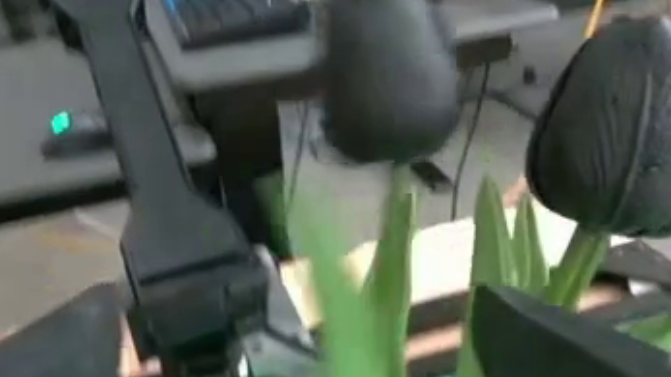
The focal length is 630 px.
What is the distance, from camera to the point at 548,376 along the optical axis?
8.7 cm

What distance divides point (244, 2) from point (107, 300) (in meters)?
0.757

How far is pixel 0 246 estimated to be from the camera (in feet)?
7.345

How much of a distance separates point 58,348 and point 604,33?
0.414ft

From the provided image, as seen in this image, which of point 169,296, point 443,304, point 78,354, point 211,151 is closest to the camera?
point 78,354

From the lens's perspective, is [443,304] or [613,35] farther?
[443,304]

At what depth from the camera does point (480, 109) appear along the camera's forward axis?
300.6 cm

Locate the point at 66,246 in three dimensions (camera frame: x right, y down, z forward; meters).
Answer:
(-0.997, 0.215, 2.216)

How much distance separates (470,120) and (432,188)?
625mm

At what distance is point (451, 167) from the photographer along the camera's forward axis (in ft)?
8.330

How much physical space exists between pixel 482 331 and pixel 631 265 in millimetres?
495

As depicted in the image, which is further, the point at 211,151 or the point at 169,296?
the point at 211,151

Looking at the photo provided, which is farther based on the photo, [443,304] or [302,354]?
[443,304]

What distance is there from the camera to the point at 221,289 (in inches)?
13.14

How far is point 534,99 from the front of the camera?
10.025 feet

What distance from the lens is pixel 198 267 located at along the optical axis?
0.334 meters

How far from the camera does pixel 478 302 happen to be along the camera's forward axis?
10.8 cm

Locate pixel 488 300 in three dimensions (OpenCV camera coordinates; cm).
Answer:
(2.4, 1.8, 10.4)

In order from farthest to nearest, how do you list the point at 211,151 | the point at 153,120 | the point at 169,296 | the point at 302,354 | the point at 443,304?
1. the point at 211,151
2. the point at 443,304
3. the point at 302,354
4. the point at 153,120
5. the point at 169,296

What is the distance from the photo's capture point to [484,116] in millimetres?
2918

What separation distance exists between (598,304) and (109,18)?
42.2 cm

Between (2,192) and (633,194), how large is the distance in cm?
66.0

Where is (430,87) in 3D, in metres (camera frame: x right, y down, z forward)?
(0.025, -0.027, 0.177)
